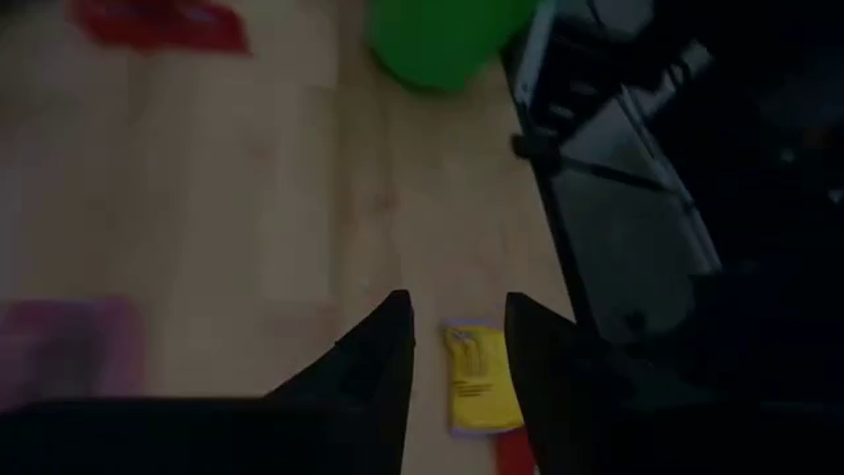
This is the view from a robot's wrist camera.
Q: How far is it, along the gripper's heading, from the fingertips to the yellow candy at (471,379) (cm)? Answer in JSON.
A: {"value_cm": 12.4}
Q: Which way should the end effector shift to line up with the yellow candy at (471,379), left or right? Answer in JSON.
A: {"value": "right"}
